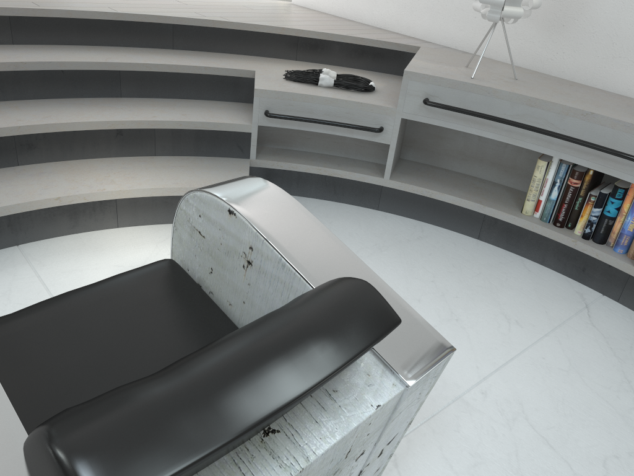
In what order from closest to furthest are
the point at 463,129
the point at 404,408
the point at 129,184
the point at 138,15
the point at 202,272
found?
1. the point at 404,408
2. the point at 202,272
3. the point at 129,184
4. the point at 463,129
5. the point at 138,15

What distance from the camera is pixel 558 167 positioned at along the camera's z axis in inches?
91.6

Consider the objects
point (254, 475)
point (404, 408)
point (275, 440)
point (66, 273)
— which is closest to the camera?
point (254, 475)

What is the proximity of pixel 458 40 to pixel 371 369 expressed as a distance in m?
2.56

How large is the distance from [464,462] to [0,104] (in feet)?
7.70

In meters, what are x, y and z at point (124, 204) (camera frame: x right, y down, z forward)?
(-0.79, -0.07, 2.26)

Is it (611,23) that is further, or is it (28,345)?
(611,23)

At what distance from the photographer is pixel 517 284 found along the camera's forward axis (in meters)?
2.26

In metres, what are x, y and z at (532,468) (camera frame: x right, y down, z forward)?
(0.57, 0.65, 1.46)

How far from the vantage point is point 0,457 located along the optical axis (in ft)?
2.15

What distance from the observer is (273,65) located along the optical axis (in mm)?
2962

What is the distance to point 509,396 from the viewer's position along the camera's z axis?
1.69m

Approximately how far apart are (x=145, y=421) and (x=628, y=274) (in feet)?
6.99

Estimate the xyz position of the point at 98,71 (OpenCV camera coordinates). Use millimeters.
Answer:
(-1045, -715, 2620)

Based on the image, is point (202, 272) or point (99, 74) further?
point (99, 74)

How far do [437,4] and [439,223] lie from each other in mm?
1321

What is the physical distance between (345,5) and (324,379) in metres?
3.37

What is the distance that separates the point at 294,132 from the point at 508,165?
1081 millimetres

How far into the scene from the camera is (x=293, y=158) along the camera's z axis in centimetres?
274

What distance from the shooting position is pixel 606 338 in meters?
2.01

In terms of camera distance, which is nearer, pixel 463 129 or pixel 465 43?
pixel 463 129

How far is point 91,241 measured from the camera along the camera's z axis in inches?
85.7

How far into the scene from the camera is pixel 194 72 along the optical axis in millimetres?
2769
